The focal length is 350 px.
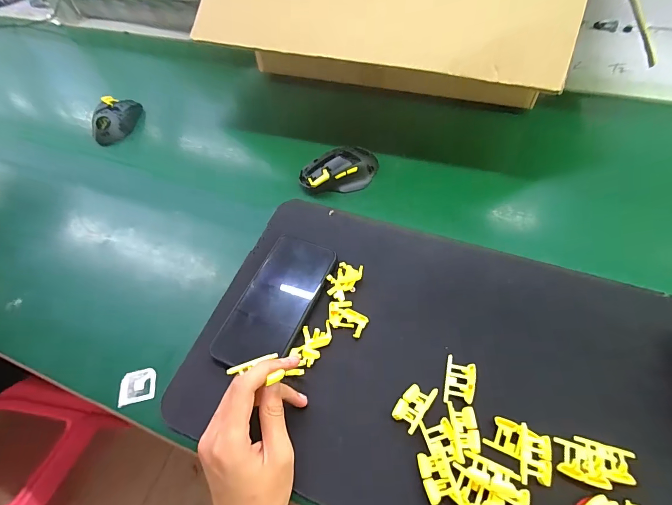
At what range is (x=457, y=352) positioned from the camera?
1.145ft

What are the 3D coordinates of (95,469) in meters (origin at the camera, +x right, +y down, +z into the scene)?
(-0.636, 0.572, 0.921)

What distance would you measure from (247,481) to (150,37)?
106.6 cm

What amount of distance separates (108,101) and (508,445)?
805 mm

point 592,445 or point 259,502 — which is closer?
point 259,502

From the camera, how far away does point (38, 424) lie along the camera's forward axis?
1.214 m

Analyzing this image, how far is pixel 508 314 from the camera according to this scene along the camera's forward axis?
0.369 meters

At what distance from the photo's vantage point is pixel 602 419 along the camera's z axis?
0.317 m

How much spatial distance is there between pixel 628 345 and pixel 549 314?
0.070m

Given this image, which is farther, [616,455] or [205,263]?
[205,263]

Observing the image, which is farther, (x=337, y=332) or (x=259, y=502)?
(x=337, y=332)

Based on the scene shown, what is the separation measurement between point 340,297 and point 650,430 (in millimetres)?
302

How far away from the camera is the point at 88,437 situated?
0.908 m

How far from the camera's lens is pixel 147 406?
1.169 feet

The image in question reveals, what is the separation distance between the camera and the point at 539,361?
1.139 feet

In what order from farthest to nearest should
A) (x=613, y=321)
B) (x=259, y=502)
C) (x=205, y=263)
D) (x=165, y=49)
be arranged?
1. (x=165, y=49)
2. (x=205, y=263)
3. (x=613, y=321)
4. (x=259, y=502)

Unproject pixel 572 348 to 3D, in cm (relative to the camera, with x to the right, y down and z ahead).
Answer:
(23.6, 9.5, 34.7)

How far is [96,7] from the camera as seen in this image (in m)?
0.883

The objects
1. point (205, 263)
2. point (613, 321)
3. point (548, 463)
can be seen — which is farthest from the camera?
point (205, 263)

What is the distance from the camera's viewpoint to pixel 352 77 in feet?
2.099

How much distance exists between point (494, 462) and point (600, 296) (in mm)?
203

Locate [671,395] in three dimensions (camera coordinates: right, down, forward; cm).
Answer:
(29.8, 12.6, 30.9)

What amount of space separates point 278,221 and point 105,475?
954 mm
